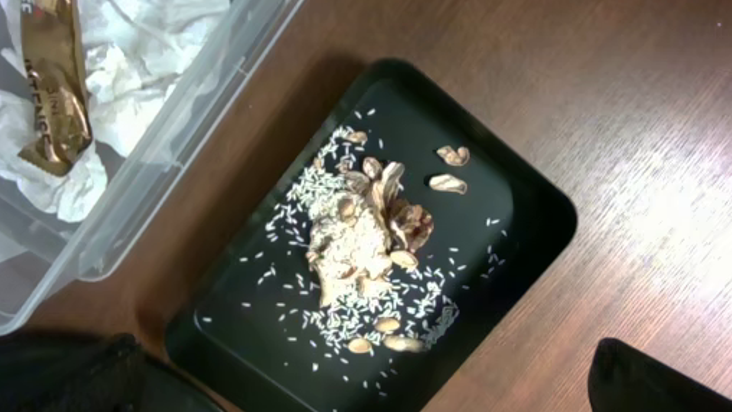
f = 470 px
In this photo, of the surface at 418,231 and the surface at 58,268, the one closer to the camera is the surface at 58,268.
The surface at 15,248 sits 335 mm from the camera.
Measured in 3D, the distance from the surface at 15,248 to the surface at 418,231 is 295 mm.
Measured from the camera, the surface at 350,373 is 387 mm away.
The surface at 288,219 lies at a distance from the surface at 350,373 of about 138 mm.
